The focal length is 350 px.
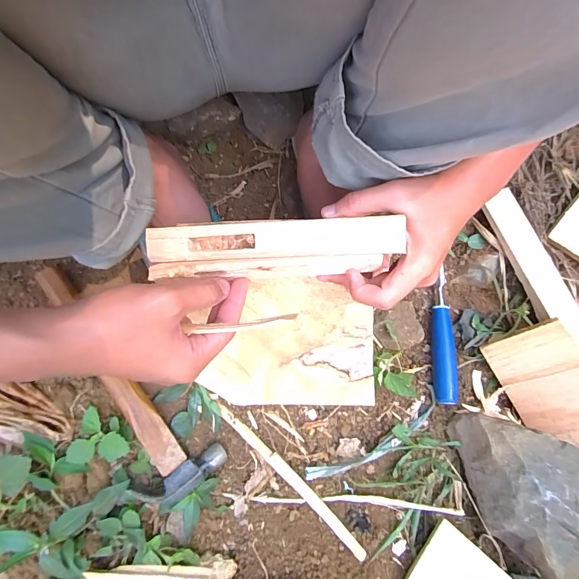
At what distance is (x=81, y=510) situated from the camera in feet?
1.10

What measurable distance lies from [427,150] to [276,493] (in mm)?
348

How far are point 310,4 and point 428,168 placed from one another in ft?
0.45

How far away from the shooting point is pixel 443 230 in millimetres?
294

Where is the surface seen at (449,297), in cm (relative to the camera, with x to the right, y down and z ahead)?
(19.8, 1.0, 43.8)

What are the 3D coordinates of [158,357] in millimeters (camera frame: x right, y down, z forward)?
(-88, 45, 237)

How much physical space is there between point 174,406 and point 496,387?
0.36m

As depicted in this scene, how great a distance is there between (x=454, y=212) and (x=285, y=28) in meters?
0.19

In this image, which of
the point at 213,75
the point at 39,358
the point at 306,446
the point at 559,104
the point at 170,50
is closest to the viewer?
the point at 559,104

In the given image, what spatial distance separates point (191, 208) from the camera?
1.308 feet

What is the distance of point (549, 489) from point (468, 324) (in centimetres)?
17.3

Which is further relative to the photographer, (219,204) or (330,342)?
(219,204)

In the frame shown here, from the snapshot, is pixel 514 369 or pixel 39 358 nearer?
pixel 39 358

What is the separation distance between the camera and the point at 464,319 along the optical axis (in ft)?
1.39

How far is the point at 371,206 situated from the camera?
0.29 m

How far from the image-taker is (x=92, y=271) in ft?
1.37

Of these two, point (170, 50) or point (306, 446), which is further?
point (306, 446)

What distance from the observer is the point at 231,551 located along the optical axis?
0.35 m

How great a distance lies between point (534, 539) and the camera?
12.34 inches

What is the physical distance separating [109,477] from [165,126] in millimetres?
437

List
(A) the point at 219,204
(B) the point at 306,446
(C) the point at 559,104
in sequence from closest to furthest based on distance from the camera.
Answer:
(C) the point at 559,104
(B) the point at 306,446
(A) the point at 219,204

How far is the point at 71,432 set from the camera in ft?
1.22

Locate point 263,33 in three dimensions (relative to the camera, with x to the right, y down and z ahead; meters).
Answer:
(-0.019, -0.192, 0.264)
